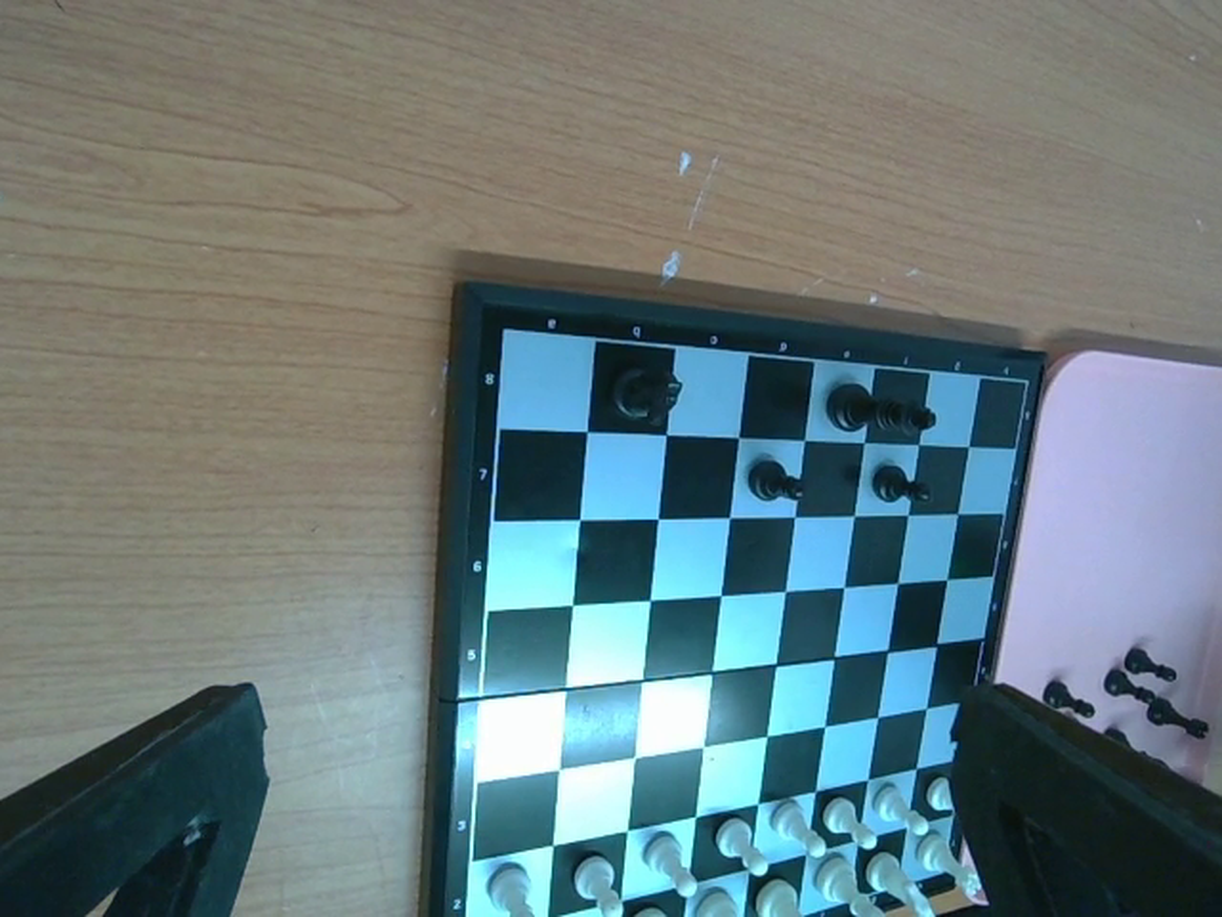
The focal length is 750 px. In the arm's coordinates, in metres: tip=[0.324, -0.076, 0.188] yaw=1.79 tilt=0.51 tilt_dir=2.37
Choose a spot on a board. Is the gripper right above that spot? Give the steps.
Board: pixel (676, 650)
Spot straight below the gripper: (390, 488)
Offset right in the picture: about 0.102 m
Offset up in the picture: about -0.070 m
Picture right, in the arm's axes = (cos(yaw), sin(yaw)) = (cos(1.79), sin(1.79)) = (-0.217, 0.976)
Picture up, in the arm's axes = (-sin(yaw), cos(yaw)) = (-0.976, -0.217)
Move = offset right * picture right + offset up * picture up = 0.102 * (-0.217, 0.976) + (-0.070) * (-0.976, -0.217) = (0.046, 0.115) m
Target = tip + move = (0.324, -0.076) + (0.046, 0.115) = (0.370, 0.039) m
Length of the move = sqrt(0.046^2 + 0.115^2) = 0.124 m
Lined up (within 0.02 m)? 0.124 >= 0.02, so no
